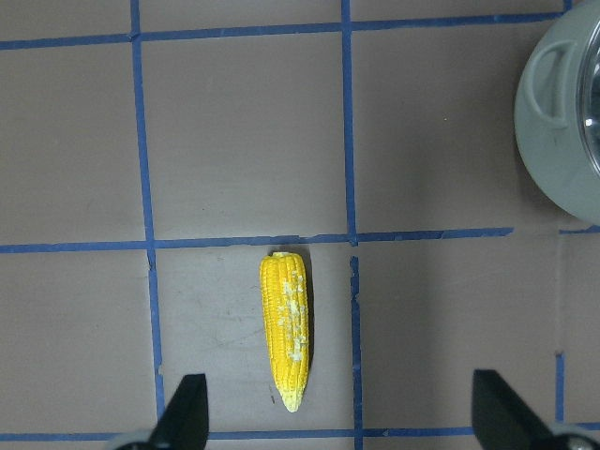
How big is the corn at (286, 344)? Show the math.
Real size ≈ 18.5 cm
Opposite edges: (280, 252), (292, 412)
Size in pixels = √((292 − 280)² + (412 − 252)²) = 160 px
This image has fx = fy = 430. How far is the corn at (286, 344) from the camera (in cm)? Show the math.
Distance = focal length × real size ÷ size in pixels = 430 × 18.5 ÷ 160 = 49.7 cm
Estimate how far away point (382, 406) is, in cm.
52.9
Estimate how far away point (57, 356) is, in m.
0.54
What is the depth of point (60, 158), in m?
0.51
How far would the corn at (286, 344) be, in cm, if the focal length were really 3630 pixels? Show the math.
Distance = focal length × real size ÷ size in pixels = 3630 × 18.5 ÷ 160 = 419.7 cm
